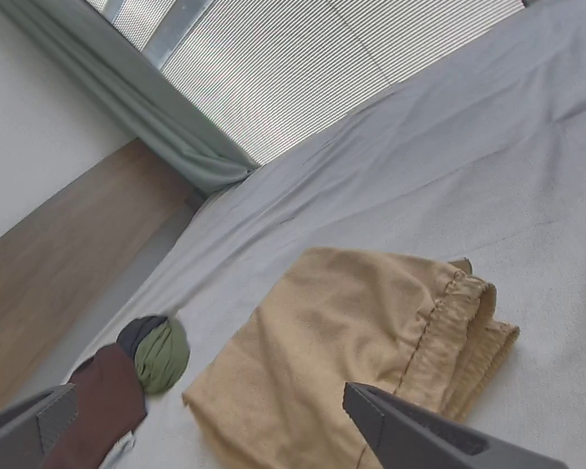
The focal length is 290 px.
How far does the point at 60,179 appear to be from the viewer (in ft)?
2.913

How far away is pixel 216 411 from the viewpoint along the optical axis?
0.231 meters

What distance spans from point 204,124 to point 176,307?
87.0 centimetres

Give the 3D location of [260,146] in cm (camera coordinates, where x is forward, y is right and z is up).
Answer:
(123.7, -12.9, 38.1)

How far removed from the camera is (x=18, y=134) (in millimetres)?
789

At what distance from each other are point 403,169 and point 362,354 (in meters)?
0.350

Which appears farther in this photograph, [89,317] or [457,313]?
[89,317]

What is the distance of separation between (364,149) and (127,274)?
0.905 m

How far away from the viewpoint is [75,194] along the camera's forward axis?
0.894 metres

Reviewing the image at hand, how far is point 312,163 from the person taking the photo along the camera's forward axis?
80.8 centimetres

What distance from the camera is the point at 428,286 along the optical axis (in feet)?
0.701

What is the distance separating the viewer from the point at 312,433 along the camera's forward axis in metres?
0.170

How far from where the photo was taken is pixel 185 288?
24.98 inches

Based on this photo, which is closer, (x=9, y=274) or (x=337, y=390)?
(x=337, y=390)

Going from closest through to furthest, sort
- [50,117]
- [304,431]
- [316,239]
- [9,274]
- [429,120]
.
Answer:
[304,431] → [316,239] → [429,120] → [9,274] → [50,117]

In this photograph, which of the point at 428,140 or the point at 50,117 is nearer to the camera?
the point at 428,140

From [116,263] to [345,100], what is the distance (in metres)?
1.069

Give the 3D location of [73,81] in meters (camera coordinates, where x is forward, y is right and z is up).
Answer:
(1.071, -1.053, 0.806)

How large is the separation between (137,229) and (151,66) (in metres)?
0.707

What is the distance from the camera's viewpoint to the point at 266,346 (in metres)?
0.263

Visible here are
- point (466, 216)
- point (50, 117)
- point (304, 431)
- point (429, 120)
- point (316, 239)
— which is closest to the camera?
point (304, 431)

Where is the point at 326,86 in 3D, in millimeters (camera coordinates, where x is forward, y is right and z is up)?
(1057, 147, 552)

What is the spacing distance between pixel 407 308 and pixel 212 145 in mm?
1177
